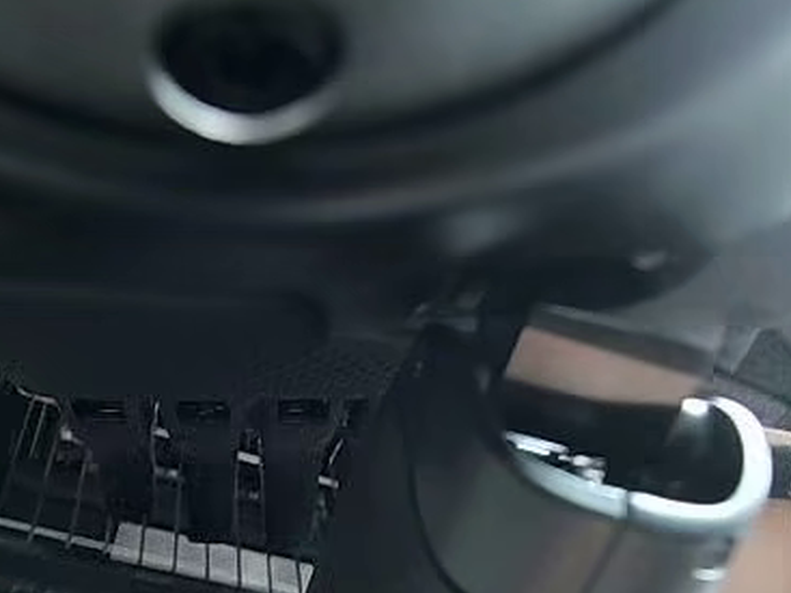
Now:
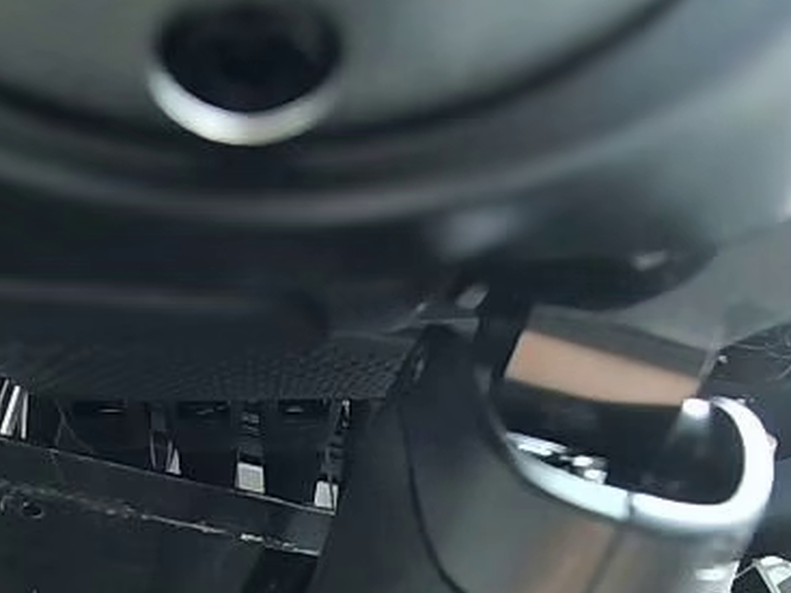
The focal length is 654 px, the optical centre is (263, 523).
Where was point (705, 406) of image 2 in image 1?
on the gripper
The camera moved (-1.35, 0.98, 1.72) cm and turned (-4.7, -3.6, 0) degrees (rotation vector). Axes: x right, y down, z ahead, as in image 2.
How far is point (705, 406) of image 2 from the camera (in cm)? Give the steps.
Match in image 1: it moves with the camera, so can't triangulate
Depth ≈ 6.0 cm
